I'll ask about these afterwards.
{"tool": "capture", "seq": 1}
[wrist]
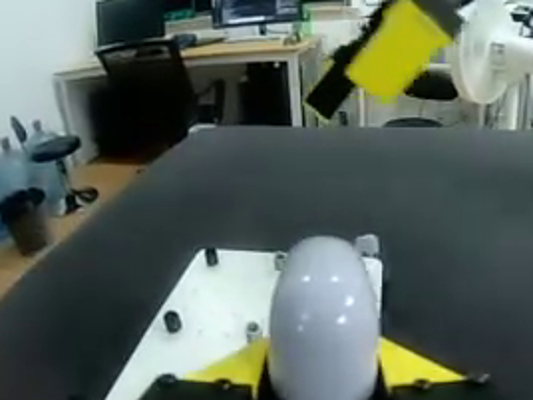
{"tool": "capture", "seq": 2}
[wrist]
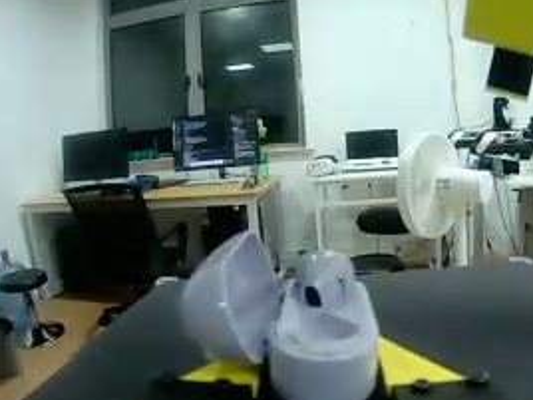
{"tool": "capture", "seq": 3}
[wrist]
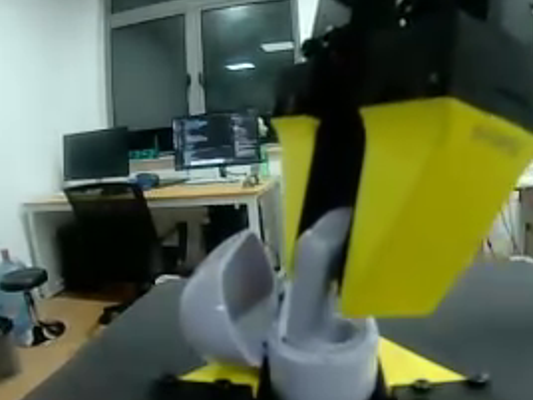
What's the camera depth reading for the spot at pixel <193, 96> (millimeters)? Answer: Depth: 3136 mm.
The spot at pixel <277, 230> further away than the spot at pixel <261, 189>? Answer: yes
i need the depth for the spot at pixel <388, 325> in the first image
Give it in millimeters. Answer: That's 269 mm.
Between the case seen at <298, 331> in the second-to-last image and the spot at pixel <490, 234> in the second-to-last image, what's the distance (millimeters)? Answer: 2405 mm
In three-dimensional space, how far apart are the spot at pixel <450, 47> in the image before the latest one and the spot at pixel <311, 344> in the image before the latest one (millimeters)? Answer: About 2983 mm apart.
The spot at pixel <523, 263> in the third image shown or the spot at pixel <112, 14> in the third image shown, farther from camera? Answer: Looks like the spot at pixel <112, 14> in the third image shown.
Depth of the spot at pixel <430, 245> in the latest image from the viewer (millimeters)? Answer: Maybe 61 mm.
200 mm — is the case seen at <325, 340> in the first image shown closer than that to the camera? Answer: yes
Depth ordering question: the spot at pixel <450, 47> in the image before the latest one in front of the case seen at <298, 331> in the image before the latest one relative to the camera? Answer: no
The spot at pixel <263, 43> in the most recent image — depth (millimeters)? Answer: About 2961 mm.
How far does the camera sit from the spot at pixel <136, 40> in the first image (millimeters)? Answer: Estimated at 2607 mm.
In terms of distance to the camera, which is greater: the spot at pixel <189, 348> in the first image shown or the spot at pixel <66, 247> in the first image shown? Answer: The spot at pixel <66, 247> in the first image shown, it's more distant.
